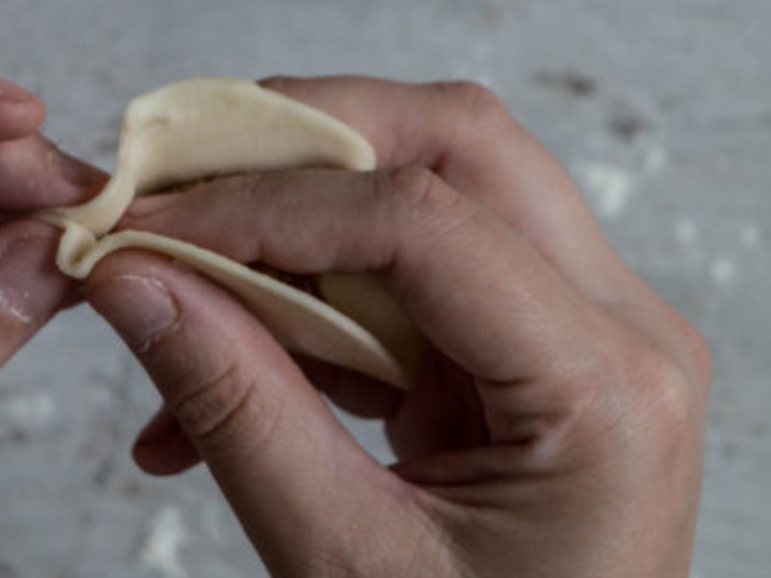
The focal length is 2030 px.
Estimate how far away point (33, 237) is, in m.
0.33
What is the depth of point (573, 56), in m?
0.47
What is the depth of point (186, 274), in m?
0.32
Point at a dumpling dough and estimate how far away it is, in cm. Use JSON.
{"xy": [243, 147], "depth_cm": 34.6}
